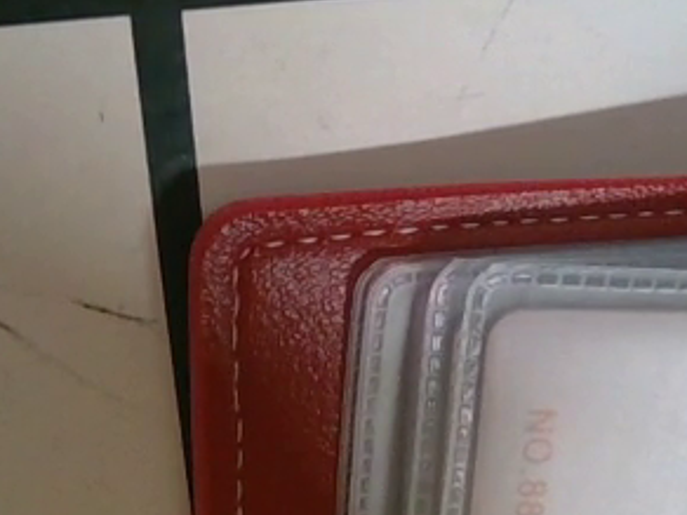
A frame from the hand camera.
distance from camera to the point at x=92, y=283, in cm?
Approximately 7.4 centimeters.
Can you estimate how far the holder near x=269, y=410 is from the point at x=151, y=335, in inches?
Around 0.5 inches, point to point.
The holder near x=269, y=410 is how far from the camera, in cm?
Around 8.1 centimeters.
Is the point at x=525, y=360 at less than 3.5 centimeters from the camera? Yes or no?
no
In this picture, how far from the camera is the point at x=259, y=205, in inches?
Around 3.0 inches.
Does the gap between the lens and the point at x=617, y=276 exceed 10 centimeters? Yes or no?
no
